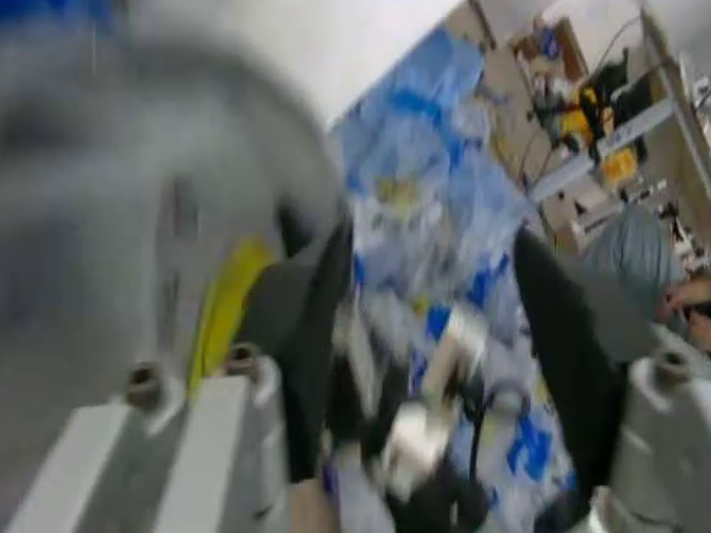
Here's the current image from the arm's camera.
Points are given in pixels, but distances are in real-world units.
### How much is the distance from the spot at (431, 98) to the spot at (445, 85)? Use a full sentence.
The segment joining the spot at (431, 98) and the spot at (445, 85) has a length of 3.9 inches.

### How far does the camera sit from the spot at (445, 85)? Use a full sentence.
The spot at (445, 85) lies at roughly 39.7 inches from the camera.

### What's the distance from my viewpoint to the spot at (390, 103)? Use a full sentence.
Seen from the camera, the spot at (390, 103) lies at a depth of 37.6 inches.

### When you look at this photo, can you tell me which of the two, the spot at (431, 98) or the spot at (373, 35), is positioned farther away from the camera that took it? Use a full sentence.
Between the spot at (431, 98) and the spot at (373, 35), the greater distance from the camera belongs to the spot at (431, 98).

